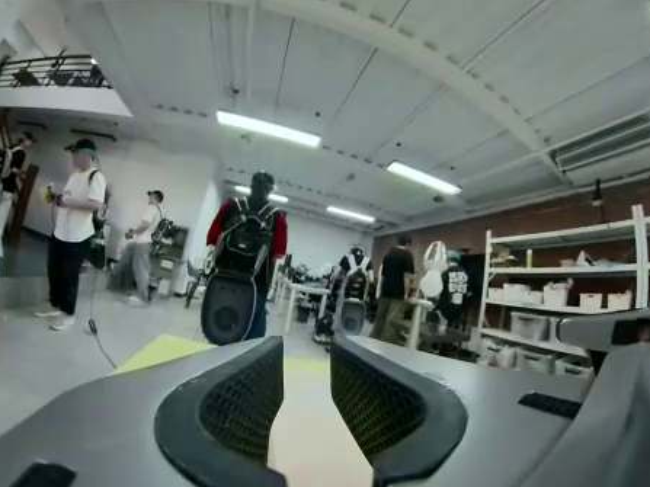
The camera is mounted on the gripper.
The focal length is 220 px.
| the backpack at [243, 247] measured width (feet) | 1 |
